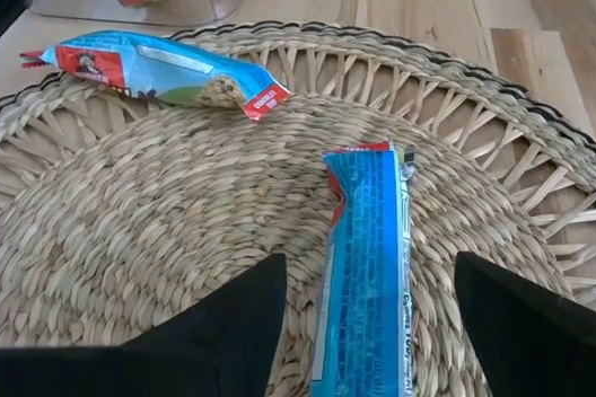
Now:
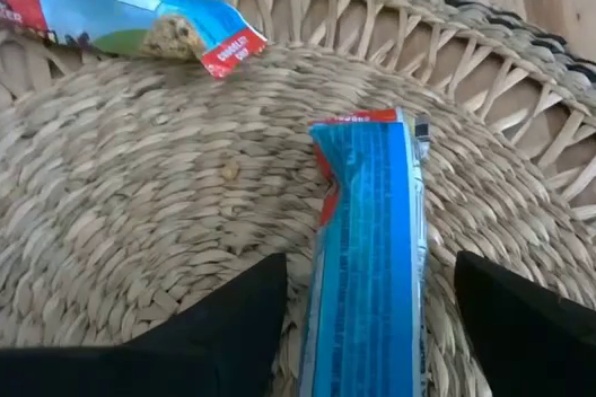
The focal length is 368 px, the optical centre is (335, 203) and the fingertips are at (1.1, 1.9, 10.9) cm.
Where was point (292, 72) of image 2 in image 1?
[309, 116]
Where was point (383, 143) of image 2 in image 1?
[378, 165]
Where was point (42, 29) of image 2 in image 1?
[121, 87]
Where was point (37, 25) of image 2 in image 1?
[118, 84]
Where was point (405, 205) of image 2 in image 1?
[394, 209]
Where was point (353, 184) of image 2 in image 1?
[356, 193]
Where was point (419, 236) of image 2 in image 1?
[404, 230]
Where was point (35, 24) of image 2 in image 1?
[116, 83]
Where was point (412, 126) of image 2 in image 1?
[401, 154]
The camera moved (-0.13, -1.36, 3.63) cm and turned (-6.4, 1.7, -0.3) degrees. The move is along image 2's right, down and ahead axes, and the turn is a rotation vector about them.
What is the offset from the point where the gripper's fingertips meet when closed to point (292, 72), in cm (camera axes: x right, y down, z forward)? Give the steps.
In image 1: (309, 116)
Lens distortion: small
Without the rotation = (309, 116) rotated by (6.4, -1.7, 0.3) degrees = (298, 71)
Shift in x = 298 − 292 = 6 px, too small to triangulate
Estimated depth ≈ 15.0 cm
Right of the camera = (x − centre x) × depth ÷ focal length = (292 − 335) × 15.0 ÷ 368 = -1.8 cm
Down from the camera = (y − centre y) × depth ÷ focal length = (72 − 203) × 15.0 ÷ 368 = -5.3 cm
From the fingertips = (right, down, depth) − fingertips = (-1.8, -5.3, 15.0) − (1.1, 1.9, 10.9) = (-2.9, -7.2, 4.1) cm
Is that point where the fingertips would close? no
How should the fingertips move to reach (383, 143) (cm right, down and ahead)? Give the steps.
In image 1: (378, 165)
Lens distortion: small
Without the rotation = (378, 165) rotated by (6.4, -1.7, 0.3) degrees = (368, 123)
Shift in y = 123 − 143 = -20 px
Pixels from centre = 123 − 203 = -80 px
Depth = (focal length × move down − pixels from centre × move ahead) ÷ shift = (368 × (-1.36) − (-80) × 3.63) ÷ (-20) = (-500.48 − (-290.4)) ÷ (-20) = -210.08 ÷ (-20) = 10.5 cm
Right of the camera = (x − centre x) × depth ÷ focal length = (383 − 335) × 10.5 ÷ 368 = 1.4 cm
Down from the camera = (y − centre y) × depth ÷ focal length = (143 − 203) × 10.5 ÷ 368 = -1.7 cm
From the fingertips = (right, down, depth) − fingertips = (1.4, -1.7, 10.5) − (1.1, 1.9, 10.9) = (0.3, -3.6, -0.4) cm
Is that point where the fingertips would close? no
